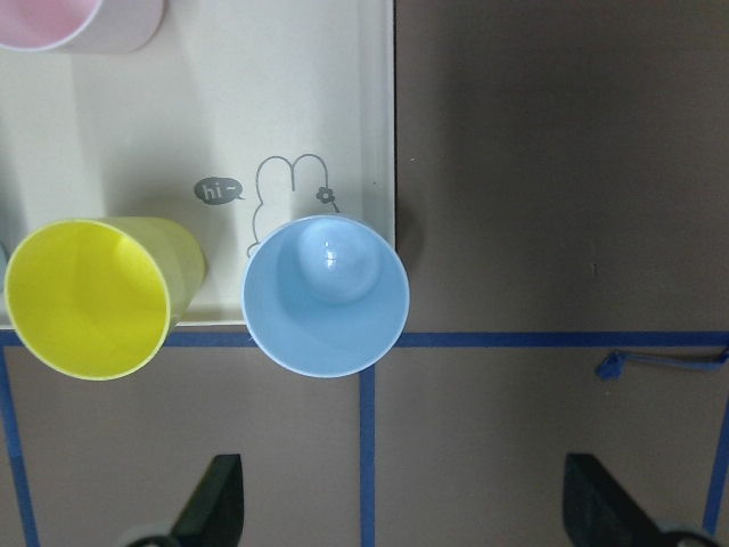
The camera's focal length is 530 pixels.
**Question:** I'm curious, is the light-blue cup located at (327,294) narrower than 100 millimetres?
A) Yes
B) No
**Answer:** A

**Question:** Which way in the image, up or down, should the robot move the bunny drawing located at (291,194) to put it at the light-blue cup located at (327,294)?
A) down
B) up
**Answer:** A

